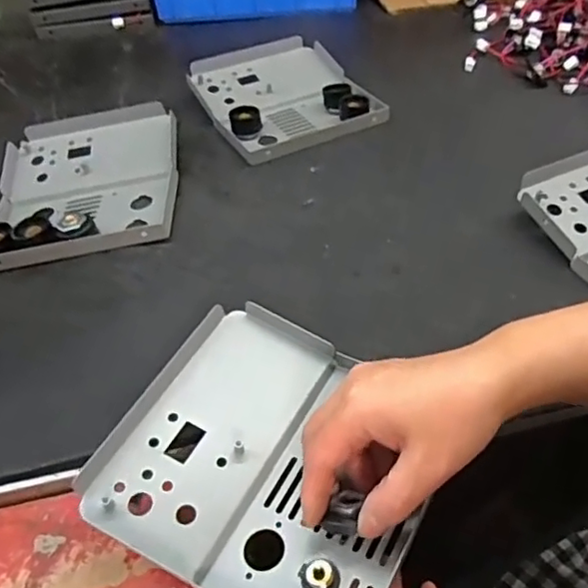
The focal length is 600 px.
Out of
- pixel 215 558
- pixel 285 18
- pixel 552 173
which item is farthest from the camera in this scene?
pixel 285 18

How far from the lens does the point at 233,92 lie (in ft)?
2.199

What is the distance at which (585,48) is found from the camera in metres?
0.670

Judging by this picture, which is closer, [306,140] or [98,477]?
[98,477]

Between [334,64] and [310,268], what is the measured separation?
332 mm

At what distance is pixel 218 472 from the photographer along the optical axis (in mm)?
334

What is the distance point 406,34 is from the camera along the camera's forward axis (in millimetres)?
815

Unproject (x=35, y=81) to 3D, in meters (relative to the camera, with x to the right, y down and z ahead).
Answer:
(-0.315, -0.260, 0.805)

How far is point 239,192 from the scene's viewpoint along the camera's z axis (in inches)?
21.50

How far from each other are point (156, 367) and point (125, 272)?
0.354 feet

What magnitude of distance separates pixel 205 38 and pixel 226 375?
642 mm

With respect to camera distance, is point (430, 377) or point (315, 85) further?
point (315, 85)

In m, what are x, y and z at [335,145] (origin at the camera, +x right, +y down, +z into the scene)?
(0.044, -0.142, 0.587)

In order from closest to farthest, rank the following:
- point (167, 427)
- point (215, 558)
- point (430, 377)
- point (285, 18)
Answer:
point (430, 377)
point (215, 558)
point (167, 427)
point (285, 18)

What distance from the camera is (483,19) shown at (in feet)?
2.565

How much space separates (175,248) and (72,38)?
54.2cm

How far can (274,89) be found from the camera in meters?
0.668

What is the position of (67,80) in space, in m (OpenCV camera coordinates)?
(-0.274, -0.261, 0.796)

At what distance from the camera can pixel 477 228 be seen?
0.479m

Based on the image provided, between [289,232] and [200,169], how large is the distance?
5.63 inches

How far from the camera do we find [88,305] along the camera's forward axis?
17.91 inches

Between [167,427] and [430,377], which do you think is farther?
[167,427]

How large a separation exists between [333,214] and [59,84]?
1.514 ft
